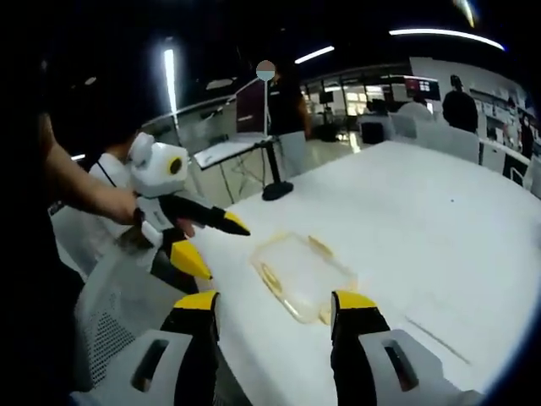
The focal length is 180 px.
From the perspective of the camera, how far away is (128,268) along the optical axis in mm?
184

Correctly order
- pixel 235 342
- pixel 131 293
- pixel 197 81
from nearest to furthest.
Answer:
pixel 131 293 → pixel 235 342 → pixel 197 81

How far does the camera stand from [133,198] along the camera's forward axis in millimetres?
182

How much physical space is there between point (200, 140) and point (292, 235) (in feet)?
15.839

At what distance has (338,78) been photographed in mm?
3685

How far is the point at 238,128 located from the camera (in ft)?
2.561

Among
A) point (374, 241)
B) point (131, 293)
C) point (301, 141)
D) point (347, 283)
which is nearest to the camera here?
point (131, 293)

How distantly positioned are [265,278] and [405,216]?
1.052ft

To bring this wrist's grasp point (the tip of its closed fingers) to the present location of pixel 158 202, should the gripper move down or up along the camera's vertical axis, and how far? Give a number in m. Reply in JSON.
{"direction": "up", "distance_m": 0.061}

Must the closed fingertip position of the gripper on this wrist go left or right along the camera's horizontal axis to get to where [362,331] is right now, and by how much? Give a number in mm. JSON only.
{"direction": "right", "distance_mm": 29}

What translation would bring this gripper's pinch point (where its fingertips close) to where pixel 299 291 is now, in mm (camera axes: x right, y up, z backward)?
(28, -68, -113)

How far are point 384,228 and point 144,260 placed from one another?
0.722m

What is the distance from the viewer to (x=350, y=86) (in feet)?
11.992

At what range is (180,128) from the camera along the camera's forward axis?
4.023m

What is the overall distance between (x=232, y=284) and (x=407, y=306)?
275mm

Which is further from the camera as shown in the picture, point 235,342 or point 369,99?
point 369,99

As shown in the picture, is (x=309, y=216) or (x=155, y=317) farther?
(x=309, y=216)

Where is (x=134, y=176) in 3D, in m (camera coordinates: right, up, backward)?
(-0.170, 0.038, -0.170)

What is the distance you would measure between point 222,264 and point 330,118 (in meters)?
4.913

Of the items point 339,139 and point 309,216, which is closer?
point 309,216

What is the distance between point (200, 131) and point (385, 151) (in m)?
4.686

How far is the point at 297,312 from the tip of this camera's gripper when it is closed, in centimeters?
12.2

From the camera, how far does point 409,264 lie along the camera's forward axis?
8.56 inches

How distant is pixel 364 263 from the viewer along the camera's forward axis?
0.828 feet

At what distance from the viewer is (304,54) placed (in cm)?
301.5

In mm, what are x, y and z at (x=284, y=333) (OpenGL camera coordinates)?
(15, -161, -187)

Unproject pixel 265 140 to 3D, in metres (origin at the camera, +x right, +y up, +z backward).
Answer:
(-0.024, 0.225, -0.577)
